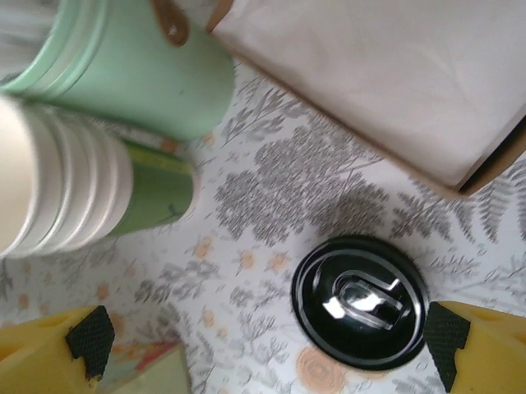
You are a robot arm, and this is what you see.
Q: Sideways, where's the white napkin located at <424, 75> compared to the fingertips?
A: 0.095 m right, more or less.
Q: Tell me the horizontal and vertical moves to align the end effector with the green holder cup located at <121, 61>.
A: Slide 0.083 m left and 0.065 m up.
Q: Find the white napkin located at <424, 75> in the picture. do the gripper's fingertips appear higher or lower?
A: The gripper's fingertips are lower in the picture.
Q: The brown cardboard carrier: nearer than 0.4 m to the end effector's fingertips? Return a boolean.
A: true
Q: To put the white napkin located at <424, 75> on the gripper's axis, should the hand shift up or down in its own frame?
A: It's up.
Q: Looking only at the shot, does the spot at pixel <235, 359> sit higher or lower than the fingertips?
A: In the shot, the spot at pixel <235, 359> appears lower than the fingertips.
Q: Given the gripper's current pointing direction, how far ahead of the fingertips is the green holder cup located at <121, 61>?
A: Looks like 0.129 m.
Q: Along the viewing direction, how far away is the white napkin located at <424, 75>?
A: It's about 0.191 m away.
